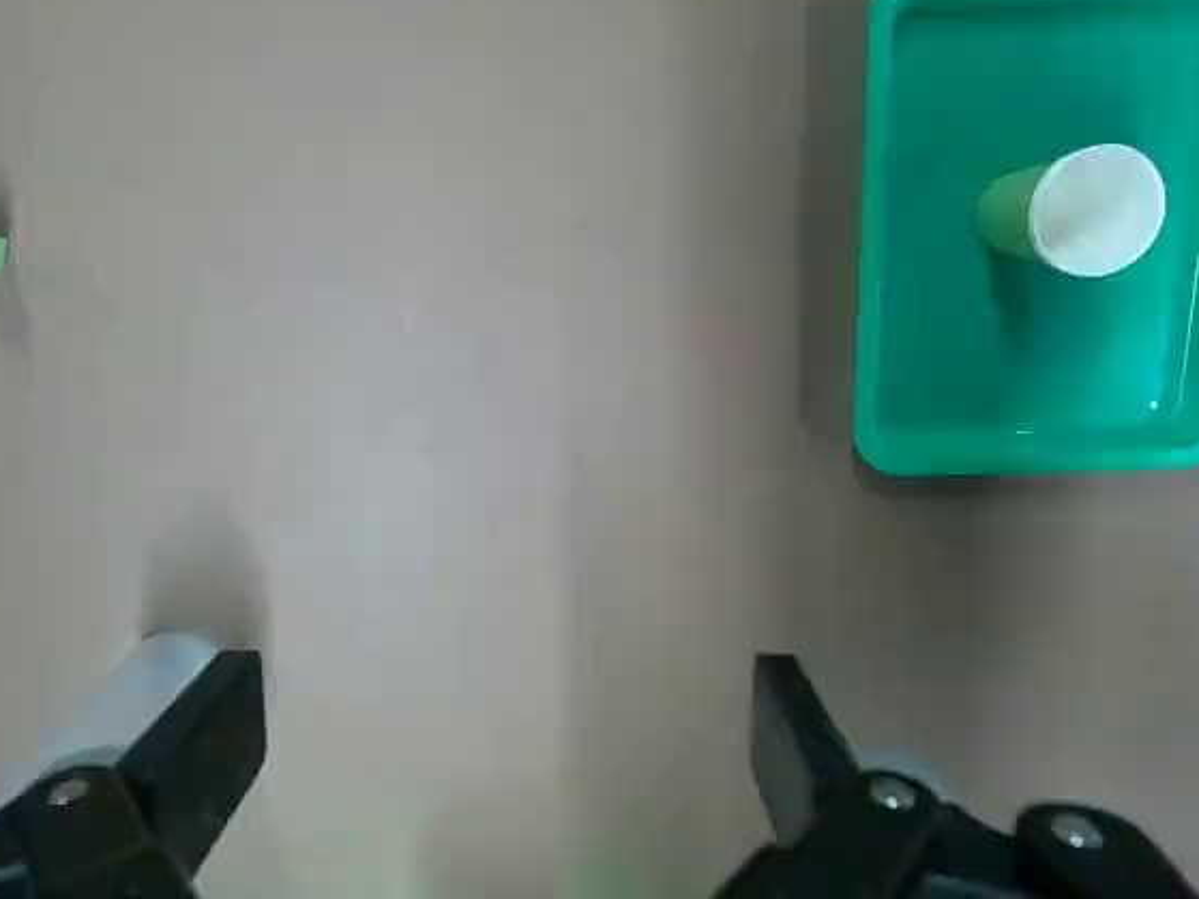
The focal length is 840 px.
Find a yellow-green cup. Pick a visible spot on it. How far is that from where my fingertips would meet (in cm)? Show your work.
Where the fingertips would meet: pixel (513, 666), depth ≈ 15.6 cm
Yellow-green cup: pixel (1082, 211), depth ≈ 44.7 cm
Forward = object depth − fingertip depth = 44.7 − 15.6 = 29.1 cm
Right of the fingertips ≈ 29.3 cm
Down from the fingertips ≈ -15.1 cm
Total distance = √(forward² + right² + down²) = √(29.1² + 29.3² + (-15.1)²) = 44.0 cm
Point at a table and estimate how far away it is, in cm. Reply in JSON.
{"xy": [509, 299], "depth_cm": 58.0}
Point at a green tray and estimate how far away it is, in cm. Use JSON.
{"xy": [964, 387], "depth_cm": 58.5}
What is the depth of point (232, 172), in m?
0.565
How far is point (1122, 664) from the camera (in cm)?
62.9
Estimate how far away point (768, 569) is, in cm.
61.8
